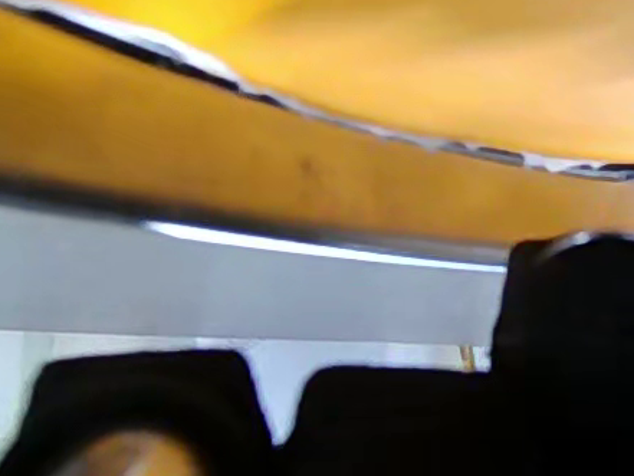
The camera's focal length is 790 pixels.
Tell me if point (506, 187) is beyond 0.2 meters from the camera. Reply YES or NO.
NO
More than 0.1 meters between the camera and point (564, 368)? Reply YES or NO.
NO
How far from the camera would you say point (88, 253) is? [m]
0.240 meters
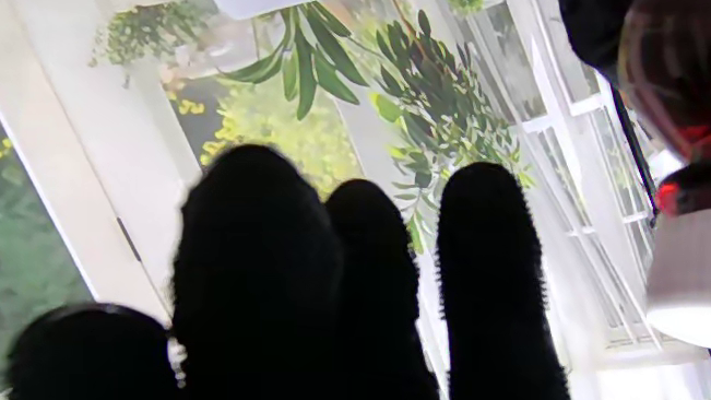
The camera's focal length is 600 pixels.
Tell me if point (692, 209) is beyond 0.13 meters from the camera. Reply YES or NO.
NO
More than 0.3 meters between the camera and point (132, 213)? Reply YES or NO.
YES
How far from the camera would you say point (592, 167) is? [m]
1.144 meters
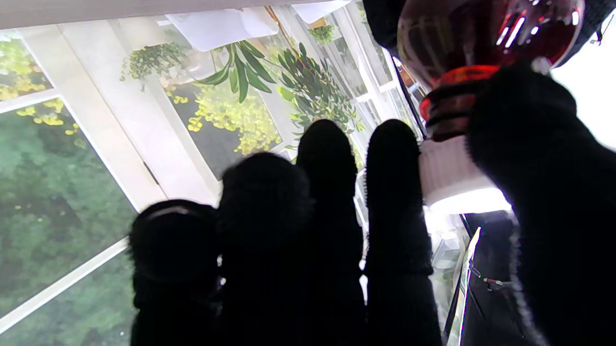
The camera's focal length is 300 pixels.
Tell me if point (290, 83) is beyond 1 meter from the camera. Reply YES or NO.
NO
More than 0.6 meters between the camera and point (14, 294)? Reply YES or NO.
NO
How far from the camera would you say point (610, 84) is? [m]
2.155 meters
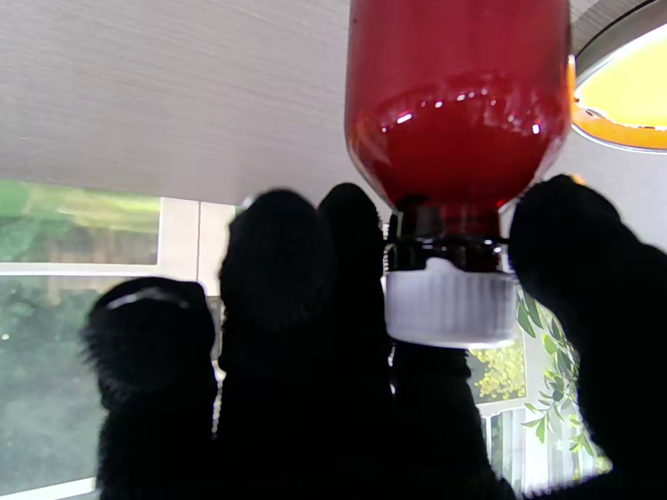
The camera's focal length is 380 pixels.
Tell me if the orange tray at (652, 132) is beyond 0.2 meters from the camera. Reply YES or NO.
YES
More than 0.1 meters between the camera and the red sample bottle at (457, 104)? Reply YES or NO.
NO
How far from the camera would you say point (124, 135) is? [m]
0.281 meters
